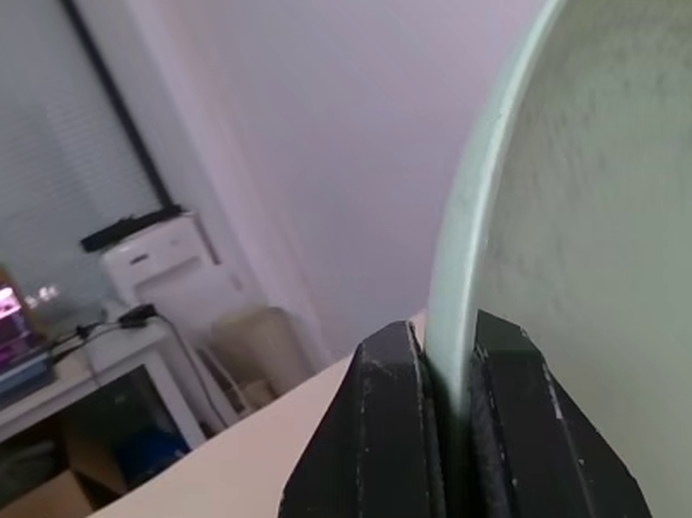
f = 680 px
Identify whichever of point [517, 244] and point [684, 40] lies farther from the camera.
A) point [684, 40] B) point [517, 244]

A) point [684, 40]

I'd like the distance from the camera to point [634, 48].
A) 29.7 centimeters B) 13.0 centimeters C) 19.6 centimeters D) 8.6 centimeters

B) 13.0 centimeters

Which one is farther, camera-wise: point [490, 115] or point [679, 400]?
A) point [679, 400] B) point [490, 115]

A) point [679, 400]

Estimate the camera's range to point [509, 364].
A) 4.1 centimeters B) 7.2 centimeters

B) 7.2 centimeters

